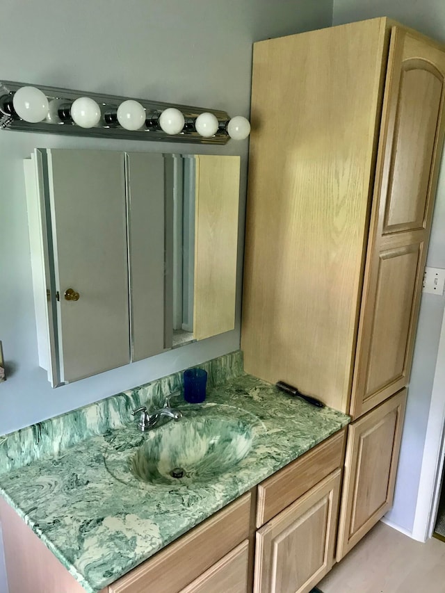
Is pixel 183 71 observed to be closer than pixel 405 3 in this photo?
Yes

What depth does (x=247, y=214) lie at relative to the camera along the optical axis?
1.87 m

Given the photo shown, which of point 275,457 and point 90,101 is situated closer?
point 90,101

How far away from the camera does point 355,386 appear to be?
5.60 feet

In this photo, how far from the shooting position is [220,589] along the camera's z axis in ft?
4.41

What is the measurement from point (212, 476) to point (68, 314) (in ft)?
2.20

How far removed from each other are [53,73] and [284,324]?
3.65ft

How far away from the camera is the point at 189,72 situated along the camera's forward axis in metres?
1.56

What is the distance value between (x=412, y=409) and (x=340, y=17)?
1.65 m

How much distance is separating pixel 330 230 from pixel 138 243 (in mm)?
638

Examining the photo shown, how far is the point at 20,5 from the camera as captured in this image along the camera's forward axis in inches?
45.8

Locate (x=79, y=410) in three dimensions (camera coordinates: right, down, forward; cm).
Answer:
(-43, 34, 147)

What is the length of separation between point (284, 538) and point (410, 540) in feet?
3.22

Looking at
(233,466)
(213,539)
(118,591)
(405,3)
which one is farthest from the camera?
(405,3)

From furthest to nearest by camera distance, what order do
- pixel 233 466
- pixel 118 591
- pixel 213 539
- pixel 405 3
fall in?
pixel 405 3, pixel 233 466, pixel 213 539, pixel 118 591

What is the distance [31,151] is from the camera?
49.6 inches

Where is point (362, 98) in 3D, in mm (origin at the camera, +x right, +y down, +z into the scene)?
(423, -598, 1484)

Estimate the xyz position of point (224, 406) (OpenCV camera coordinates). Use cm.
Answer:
(1, 39, 173)

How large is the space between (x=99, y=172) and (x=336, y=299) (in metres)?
0.87

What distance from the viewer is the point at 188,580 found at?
1230 millimetres

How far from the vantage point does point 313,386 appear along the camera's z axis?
1797 mm

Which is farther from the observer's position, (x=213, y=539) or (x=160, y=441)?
(x=160, y=441)

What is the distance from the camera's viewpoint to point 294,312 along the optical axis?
1799mm
